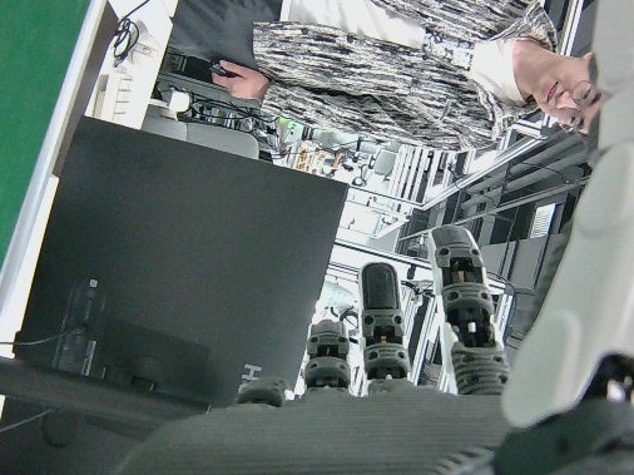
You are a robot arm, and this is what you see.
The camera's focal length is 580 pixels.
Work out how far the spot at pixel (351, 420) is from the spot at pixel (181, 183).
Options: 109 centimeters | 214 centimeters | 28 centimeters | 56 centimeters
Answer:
56 centimeters
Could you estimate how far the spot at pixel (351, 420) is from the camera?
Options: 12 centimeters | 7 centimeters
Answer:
12 centimeters
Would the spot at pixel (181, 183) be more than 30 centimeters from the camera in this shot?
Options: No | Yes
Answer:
Yes
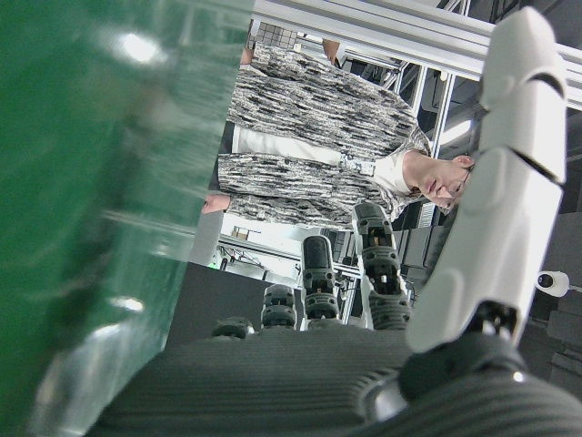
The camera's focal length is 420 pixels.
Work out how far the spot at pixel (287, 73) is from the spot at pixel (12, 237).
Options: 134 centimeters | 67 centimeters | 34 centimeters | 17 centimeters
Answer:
134 centimeters
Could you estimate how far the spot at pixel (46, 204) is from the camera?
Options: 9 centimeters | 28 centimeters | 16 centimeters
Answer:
9 centimeters
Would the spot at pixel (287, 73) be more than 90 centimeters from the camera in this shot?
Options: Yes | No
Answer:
Yes
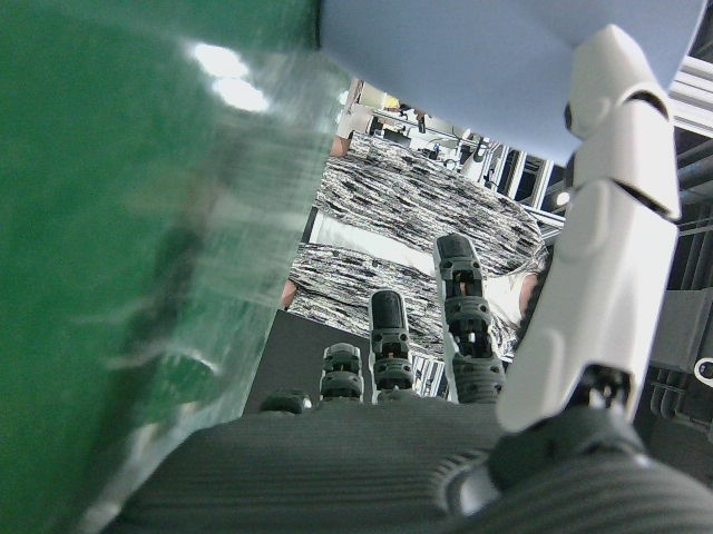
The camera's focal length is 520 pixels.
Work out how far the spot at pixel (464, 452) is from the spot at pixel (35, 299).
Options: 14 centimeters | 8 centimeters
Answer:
8 centimeters
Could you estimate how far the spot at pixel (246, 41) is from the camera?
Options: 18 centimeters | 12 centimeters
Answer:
12 centimeters
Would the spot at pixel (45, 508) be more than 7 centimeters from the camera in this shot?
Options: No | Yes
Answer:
Yes
